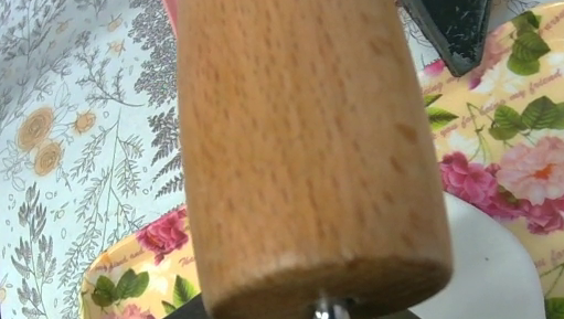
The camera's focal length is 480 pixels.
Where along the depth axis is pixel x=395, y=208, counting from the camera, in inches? Estimated at 2.8 in.
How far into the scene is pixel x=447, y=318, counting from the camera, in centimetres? It's roughly 18.3 cm from the lens.
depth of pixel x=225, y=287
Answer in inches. Pixel x=225, y=287 sits about 2.8 in away.
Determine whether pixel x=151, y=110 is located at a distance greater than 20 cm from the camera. Yes.
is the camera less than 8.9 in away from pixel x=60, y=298 No.
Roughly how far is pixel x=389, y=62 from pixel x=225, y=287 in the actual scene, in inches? My estimate is 1.8 in.
